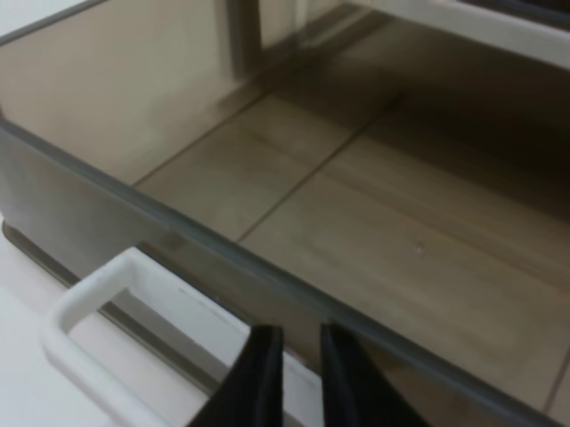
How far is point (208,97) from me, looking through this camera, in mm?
304 millimeters
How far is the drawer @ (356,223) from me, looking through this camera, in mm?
249 millimeters
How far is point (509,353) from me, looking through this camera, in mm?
204 millimeters
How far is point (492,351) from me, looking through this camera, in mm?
204 millimeters
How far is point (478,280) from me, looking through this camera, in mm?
226 millimeters
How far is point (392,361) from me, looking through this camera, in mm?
100 millimeters
